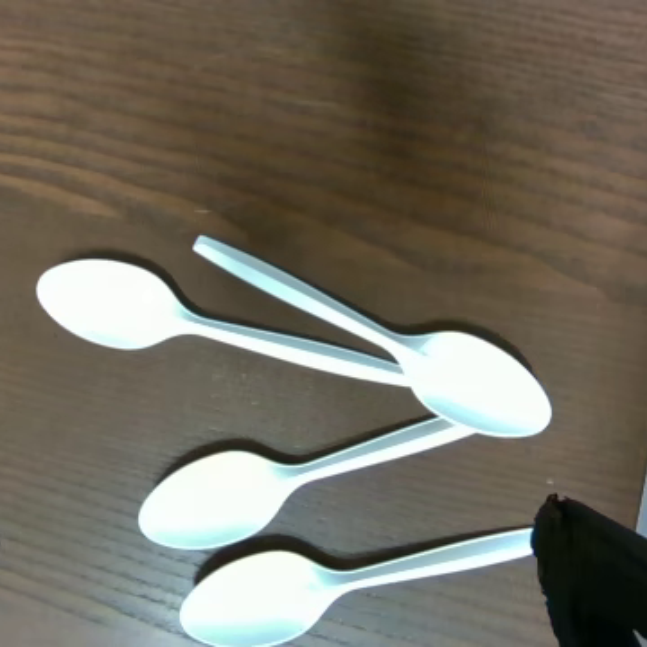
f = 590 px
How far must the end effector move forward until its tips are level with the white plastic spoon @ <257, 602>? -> 3.9 in
